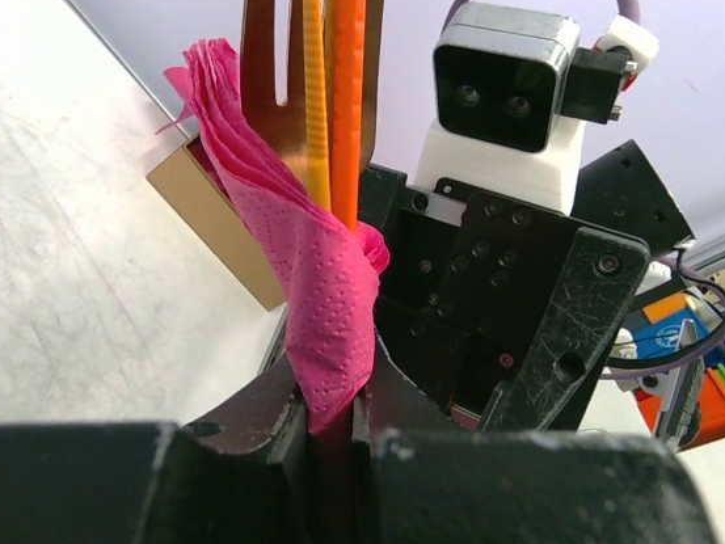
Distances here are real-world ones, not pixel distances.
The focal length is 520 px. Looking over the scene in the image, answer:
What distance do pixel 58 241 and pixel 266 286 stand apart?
23.2cm

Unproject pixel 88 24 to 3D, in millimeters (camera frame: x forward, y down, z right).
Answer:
(616, -299, -331)

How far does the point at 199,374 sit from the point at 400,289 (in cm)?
34.2

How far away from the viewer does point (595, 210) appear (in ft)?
0.747

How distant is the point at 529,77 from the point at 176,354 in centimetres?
40.9

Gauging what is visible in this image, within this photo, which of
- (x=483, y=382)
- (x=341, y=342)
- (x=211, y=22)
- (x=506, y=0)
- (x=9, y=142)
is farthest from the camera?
(x=211, y=22)

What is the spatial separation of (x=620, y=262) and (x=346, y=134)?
0.102m

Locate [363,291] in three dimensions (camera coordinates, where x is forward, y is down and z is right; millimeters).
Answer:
(94, 4, 0)

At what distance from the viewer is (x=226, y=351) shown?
0.531 meters

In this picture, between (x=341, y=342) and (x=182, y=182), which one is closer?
(x=341, y=342)

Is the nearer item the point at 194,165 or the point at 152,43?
the point at 194,165

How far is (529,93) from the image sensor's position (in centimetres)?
16.5

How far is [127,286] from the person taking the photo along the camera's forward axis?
0.466 m

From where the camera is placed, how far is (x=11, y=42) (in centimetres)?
49.6

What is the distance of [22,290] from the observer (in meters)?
0.382

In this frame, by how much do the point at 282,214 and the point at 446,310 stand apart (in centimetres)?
10.8

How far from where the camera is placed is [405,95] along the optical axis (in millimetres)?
679

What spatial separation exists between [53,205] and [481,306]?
41.0cm

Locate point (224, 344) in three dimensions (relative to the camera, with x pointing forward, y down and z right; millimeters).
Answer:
(534, 75, -143)

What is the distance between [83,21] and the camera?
2.004 feet

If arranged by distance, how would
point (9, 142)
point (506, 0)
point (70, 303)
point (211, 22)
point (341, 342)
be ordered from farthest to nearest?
point (211, 22)
point (506, 0)
point (9, 142)
point (70, 303)
point (341, 342)

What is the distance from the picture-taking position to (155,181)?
0.562 meters

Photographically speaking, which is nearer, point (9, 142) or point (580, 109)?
point (580, 109)
